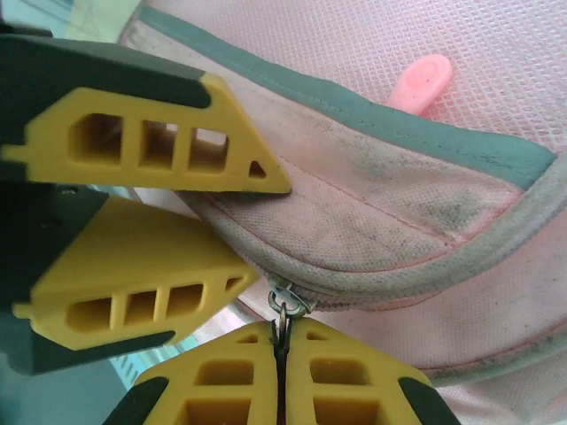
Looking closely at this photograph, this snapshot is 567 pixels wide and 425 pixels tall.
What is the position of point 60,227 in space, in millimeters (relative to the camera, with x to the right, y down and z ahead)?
(-63, 5, 99)

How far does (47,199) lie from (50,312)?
4.8 cm

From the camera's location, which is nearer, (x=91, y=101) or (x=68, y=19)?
(x=91, y=101)

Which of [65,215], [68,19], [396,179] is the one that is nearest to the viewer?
[396,179]

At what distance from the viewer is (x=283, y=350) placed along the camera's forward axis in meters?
0.07

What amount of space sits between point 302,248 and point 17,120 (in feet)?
0.20

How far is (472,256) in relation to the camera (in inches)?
2.82

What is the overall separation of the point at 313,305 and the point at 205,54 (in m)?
0.11

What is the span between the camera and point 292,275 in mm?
83

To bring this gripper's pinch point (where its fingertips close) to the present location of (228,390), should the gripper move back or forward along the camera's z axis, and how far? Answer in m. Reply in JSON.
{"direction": "back", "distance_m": 0.035}

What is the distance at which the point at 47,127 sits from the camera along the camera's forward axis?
6.2 cm

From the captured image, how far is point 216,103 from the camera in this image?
76 millimetres

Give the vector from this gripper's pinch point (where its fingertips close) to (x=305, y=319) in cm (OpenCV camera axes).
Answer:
(0.5, -0.6, -0.4)

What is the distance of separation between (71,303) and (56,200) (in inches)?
1.87

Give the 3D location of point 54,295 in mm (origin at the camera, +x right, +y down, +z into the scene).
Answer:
(-51, 19, 77)

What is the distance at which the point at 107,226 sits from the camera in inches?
4.10

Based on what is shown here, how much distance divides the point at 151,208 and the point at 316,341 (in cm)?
7.5

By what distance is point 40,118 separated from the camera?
0.06 m

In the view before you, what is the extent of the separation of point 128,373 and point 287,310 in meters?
0.33

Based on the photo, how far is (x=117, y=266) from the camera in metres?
0.09

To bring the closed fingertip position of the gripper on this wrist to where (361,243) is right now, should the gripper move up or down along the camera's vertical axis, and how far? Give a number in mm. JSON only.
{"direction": "up", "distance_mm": 26}

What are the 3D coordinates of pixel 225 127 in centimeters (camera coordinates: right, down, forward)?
(-1.3, -1.9, 7.9)

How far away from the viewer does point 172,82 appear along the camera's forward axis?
0.228 ft

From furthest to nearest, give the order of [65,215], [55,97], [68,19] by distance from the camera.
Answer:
[68,19] → [65,215] → [55,97]

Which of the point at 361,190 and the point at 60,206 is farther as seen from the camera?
the point at 60,206

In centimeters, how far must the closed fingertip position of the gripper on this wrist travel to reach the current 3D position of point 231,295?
1.9
